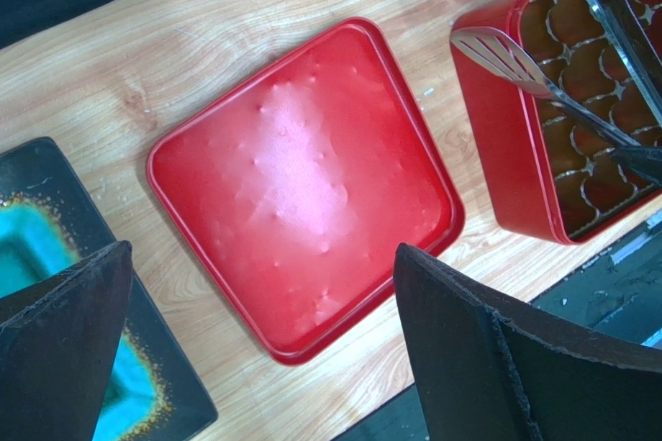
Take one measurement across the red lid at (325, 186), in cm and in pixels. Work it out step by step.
True size: about 19.1 cm
Edges: (206, 268), (423, 121)
Size in pixels = sqrt((423 - 206)^2 + (268 - 121)^2) = 262 px
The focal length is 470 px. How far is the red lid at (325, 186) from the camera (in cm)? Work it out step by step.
Distance from the camera = focal length * true size / size in pixels = 470 * 19.1 / 262 = 34.3 cm
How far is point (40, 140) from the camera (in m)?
0.24
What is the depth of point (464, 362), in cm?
9.5
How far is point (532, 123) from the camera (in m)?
0.32
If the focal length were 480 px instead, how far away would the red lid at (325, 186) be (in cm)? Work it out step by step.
Distance from the camera = focal length * true size / size in pixels = 480 * 19.1 / 262 = 35.0 cm
